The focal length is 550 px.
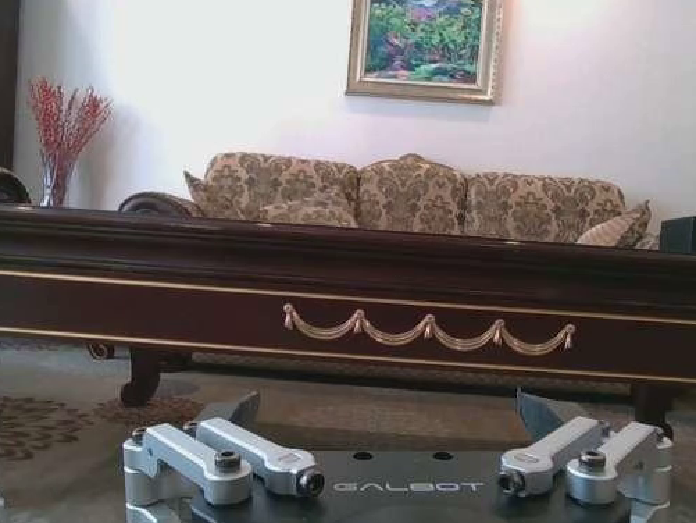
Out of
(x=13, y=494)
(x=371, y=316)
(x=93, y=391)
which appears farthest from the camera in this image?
(x=93, y=391)

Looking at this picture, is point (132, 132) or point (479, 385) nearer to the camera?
point (479, 385)

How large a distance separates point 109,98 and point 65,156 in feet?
1.334

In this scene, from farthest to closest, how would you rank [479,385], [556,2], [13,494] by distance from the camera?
[556,2] → [479,385] → [13,494]

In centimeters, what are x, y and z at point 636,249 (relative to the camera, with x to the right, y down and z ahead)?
(43.7, -1.8, 80.8)

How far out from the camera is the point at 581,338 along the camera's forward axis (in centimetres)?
82.9

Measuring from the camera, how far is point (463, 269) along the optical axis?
0.829 meters

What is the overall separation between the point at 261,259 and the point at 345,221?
61.99 inches

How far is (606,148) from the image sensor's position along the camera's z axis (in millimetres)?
2852

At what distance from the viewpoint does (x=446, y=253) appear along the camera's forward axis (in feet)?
2.671

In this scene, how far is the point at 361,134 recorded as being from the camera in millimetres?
2921

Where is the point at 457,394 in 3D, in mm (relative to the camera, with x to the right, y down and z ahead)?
(401, 485, 1962)

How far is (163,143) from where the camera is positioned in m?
2.969

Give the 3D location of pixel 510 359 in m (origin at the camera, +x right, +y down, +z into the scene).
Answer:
(0.254, 0.153, 0.837)

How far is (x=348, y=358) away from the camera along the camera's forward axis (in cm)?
84.3

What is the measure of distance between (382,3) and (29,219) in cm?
252.8

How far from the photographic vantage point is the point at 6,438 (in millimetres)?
1230

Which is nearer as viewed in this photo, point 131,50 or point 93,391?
point 93,391

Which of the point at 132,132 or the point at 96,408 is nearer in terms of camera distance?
the point at 96,408

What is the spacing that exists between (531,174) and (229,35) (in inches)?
69.64

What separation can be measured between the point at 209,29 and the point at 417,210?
4.950 feet

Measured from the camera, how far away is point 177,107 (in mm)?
2966

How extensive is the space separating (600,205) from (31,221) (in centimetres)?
239.0
